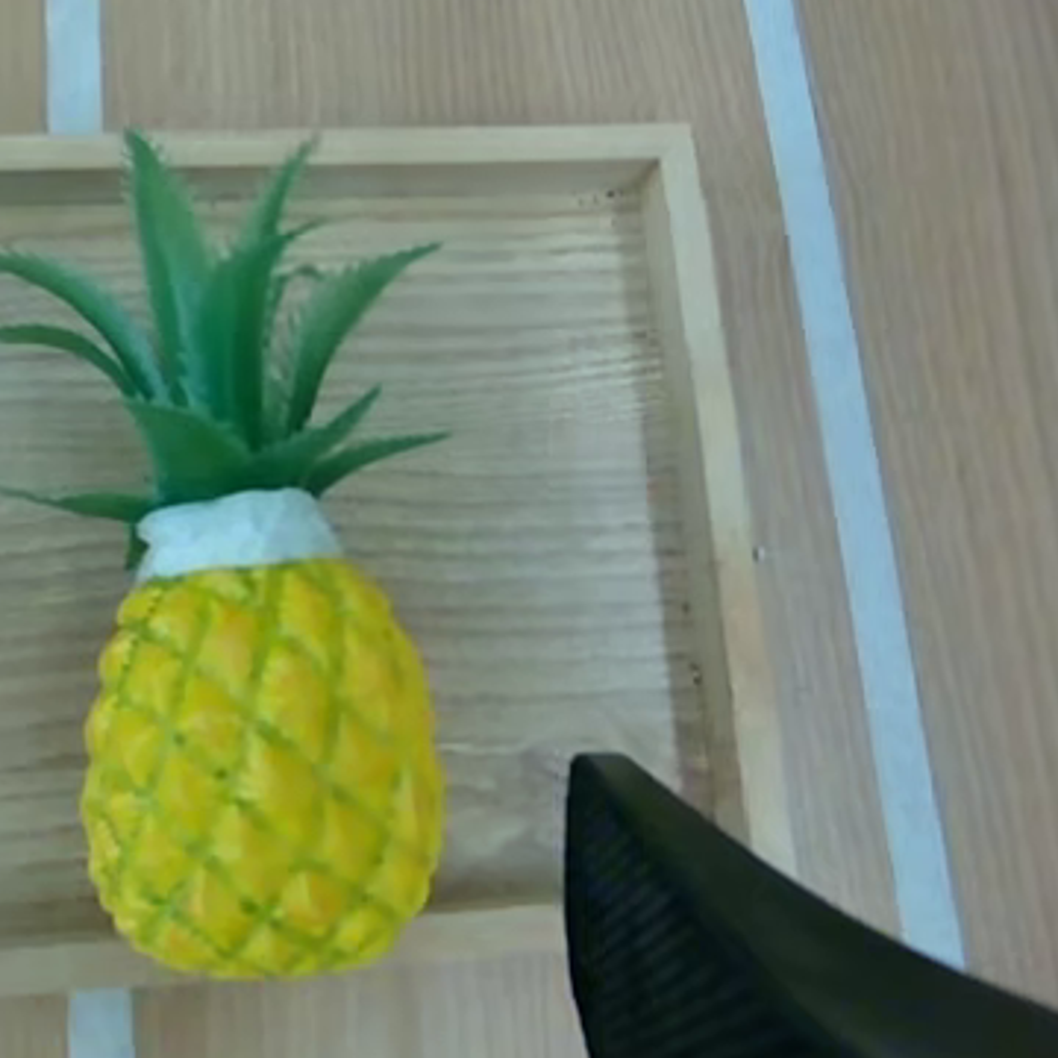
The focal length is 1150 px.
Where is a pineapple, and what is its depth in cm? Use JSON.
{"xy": [263, 789], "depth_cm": 16.2}
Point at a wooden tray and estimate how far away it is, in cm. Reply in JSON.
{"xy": [562, 548], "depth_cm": 23.2}
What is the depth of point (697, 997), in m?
0.080
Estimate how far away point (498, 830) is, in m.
0.220
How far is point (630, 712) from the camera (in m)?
0.227
